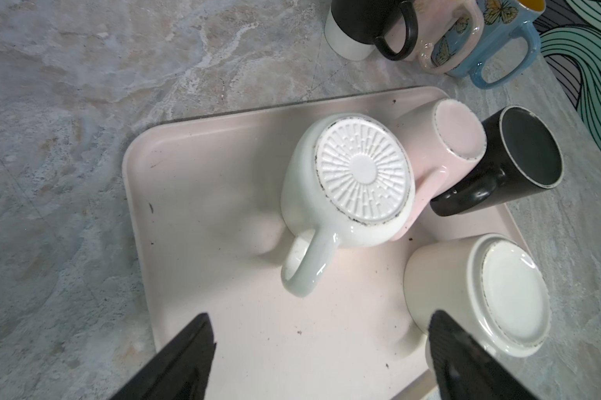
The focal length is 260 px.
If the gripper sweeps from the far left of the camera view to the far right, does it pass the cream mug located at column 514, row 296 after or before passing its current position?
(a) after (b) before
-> a
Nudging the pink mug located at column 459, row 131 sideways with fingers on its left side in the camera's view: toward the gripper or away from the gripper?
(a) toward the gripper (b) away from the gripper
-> b
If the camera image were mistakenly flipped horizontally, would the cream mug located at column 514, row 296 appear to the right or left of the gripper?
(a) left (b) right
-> a
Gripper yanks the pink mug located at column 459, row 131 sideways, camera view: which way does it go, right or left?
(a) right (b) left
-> b
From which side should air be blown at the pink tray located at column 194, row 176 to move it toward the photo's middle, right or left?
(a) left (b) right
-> a
